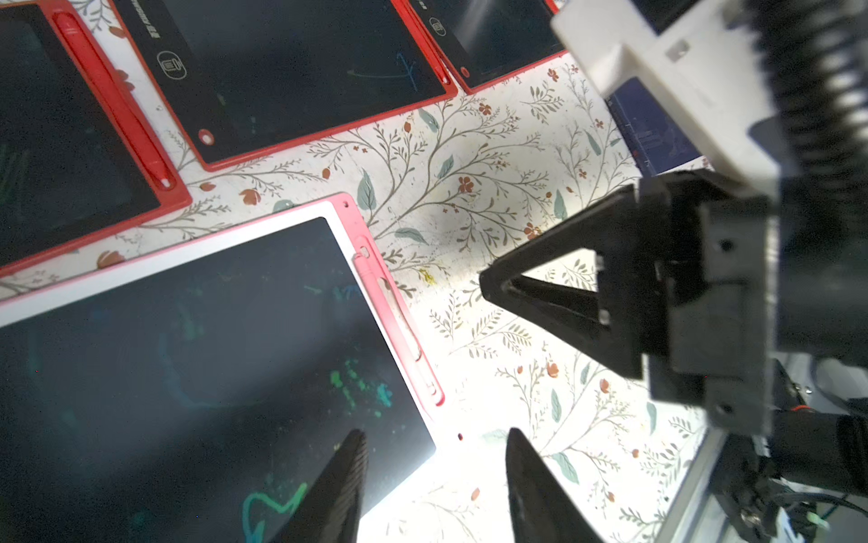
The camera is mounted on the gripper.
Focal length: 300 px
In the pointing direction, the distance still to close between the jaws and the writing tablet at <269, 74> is 8in.
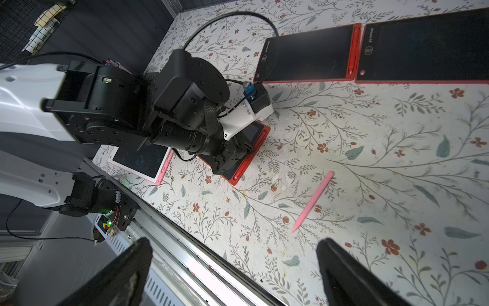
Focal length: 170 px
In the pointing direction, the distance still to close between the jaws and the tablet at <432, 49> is 11in.
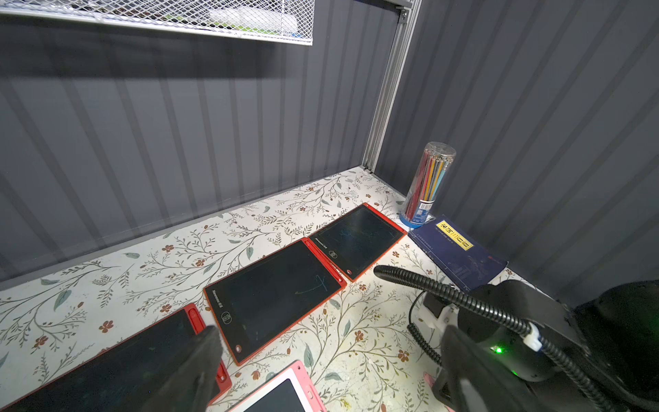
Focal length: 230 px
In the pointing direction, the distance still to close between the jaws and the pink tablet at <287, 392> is 4in.
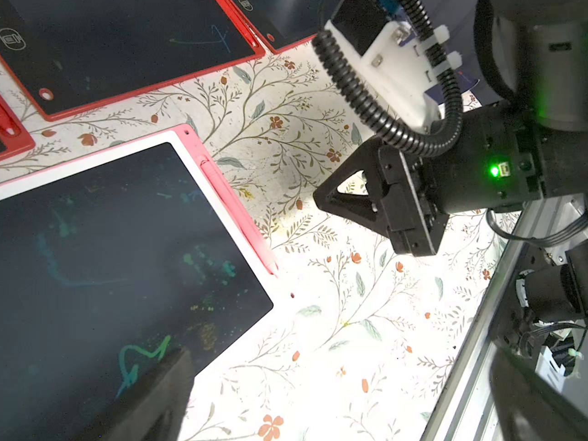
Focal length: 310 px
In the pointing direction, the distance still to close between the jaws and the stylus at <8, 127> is 6in.
